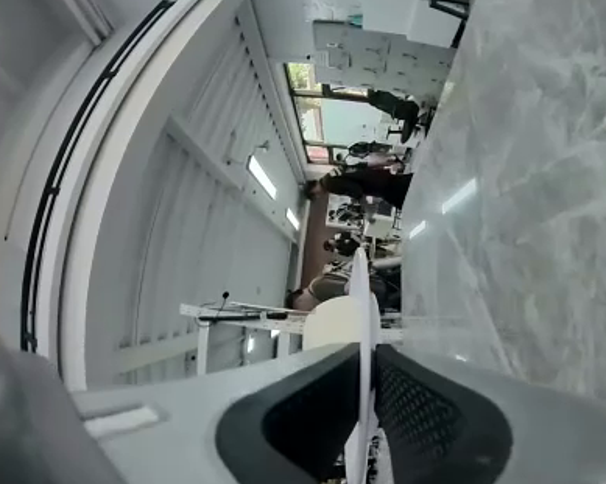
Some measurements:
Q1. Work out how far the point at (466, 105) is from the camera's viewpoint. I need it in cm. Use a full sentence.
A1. The point at (466, 105) sits 23 centimetres from the camera.

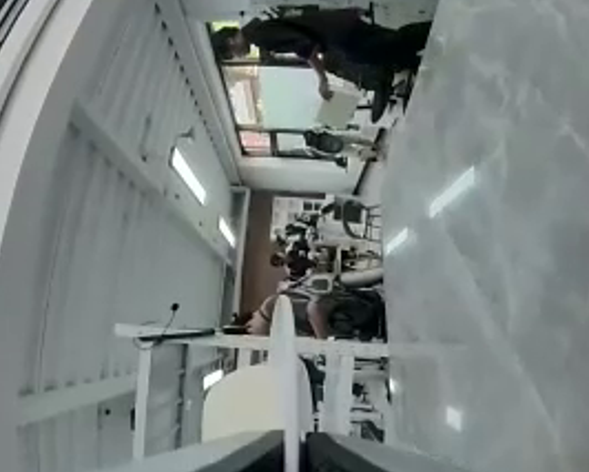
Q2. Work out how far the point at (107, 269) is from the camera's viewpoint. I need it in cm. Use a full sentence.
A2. The point at (107, 269) sits 265 centimetres from the camera.

